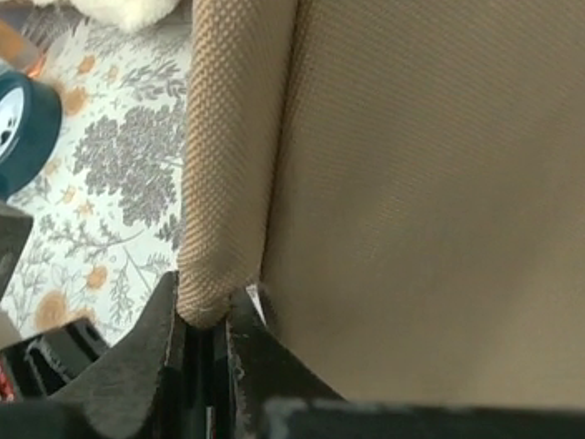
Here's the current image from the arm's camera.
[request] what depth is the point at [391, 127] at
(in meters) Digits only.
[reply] 0.120
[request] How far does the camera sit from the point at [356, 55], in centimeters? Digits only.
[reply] 10.6
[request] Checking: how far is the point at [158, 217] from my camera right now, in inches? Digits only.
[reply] 19.0
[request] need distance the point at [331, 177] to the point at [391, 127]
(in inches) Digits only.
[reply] 0.5
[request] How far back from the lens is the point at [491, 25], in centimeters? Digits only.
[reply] 11.5
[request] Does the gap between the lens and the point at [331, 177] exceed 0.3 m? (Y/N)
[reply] N.
